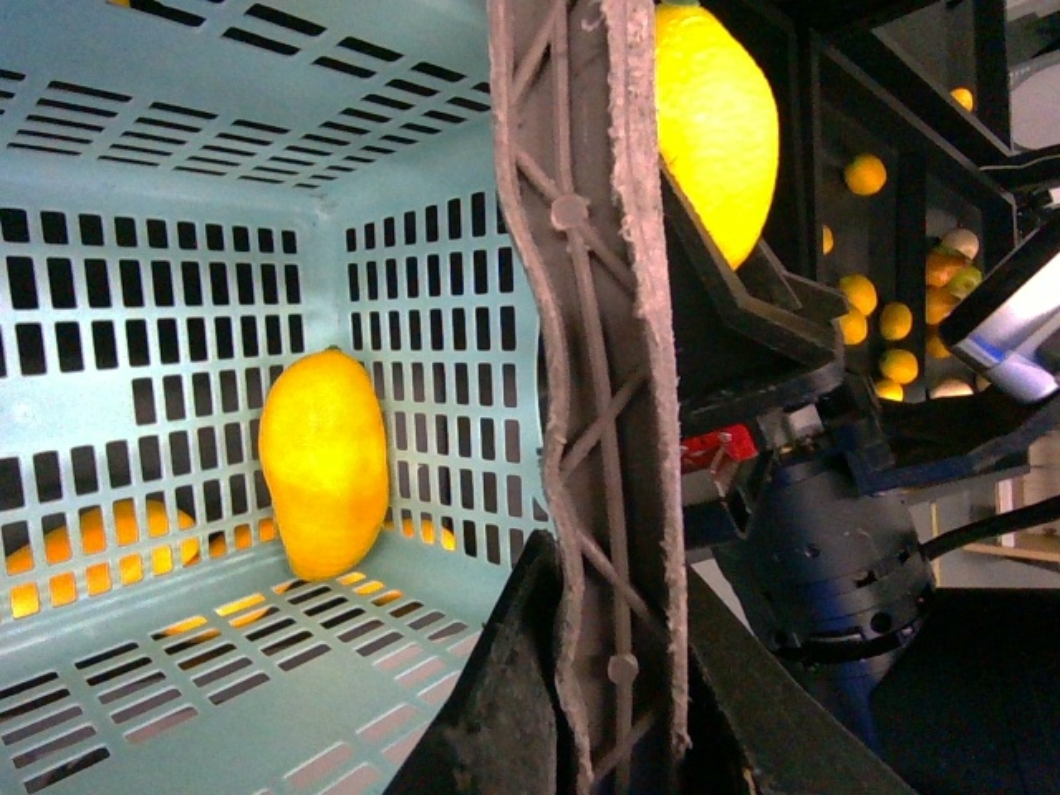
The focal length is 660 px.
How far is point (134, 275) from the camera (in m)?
0.288
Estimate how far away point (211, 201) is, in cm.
30.3
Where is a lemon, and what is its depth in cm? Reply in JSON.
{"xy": [323, 466], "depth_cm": 31.1}
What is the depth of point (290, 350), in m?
0.343
